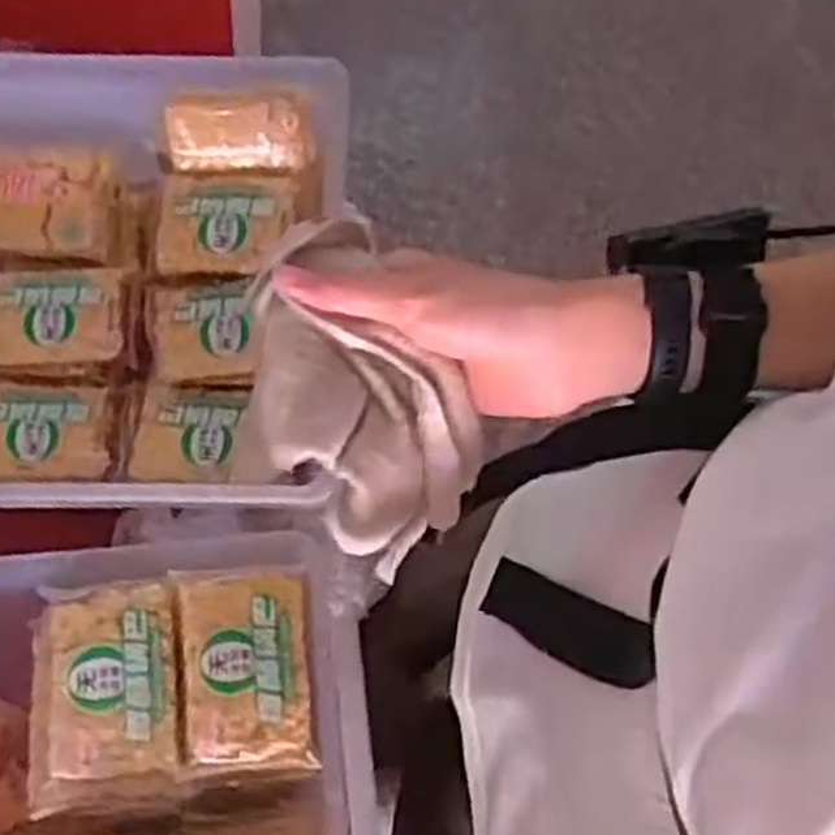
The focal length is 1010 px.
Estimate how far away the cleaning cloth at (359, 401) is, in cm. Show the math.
Edges: (359, 218), (359, 558)
Actual span ~ 15.5 cm
Span in pixels = 558 - 218 = 340 px
Distance from the camera = focal length * actual span / span in pixels = 1010 * 15.5 / 340 = 46.0 cm
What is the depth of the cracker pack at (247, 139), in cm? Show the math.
Edges: (161, 133), (313, 133)
Actual span ~ 10.6 cm
Span in pixels = 313 - 161 = 152 px
Distance from the camera = focal length * actual span / span in pixels = 1010 * 10.6 / 152 = 70.4 cm
